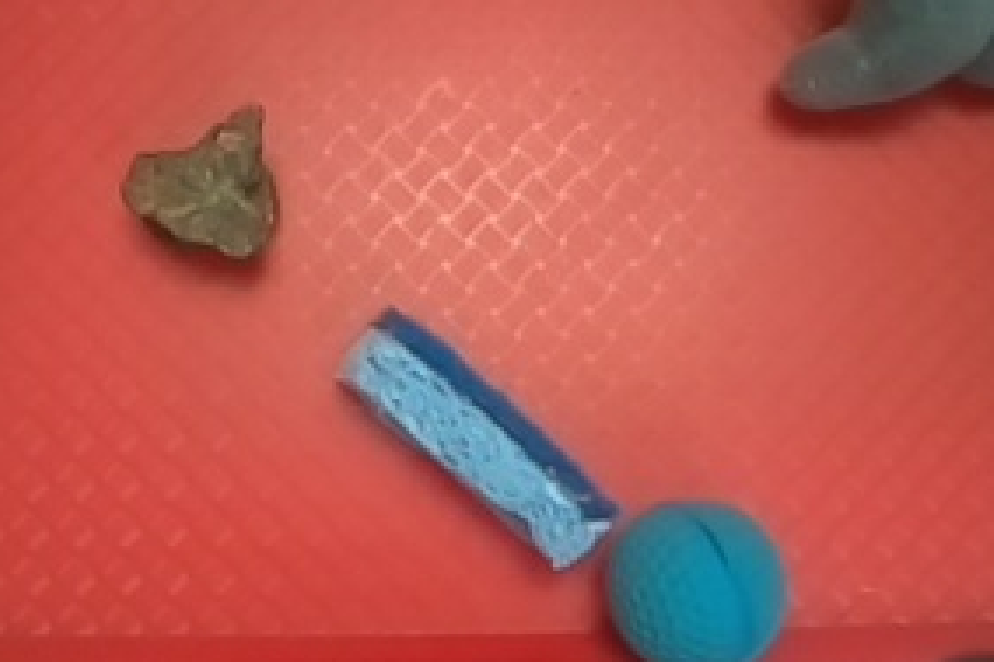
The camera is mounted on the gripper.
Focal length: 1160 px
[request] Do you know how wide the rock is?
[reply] 2.9 cm.
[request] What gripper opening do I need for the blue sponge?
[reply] 2.0 cm.
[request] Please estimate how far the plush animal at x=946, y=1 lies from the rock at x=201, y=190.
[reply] 16.7 cm.
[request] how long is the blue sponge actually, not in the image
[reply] 6.9 cm.
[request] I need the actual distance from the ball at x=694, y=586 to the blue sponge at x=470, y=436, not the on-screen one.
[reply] 5.9 cm.
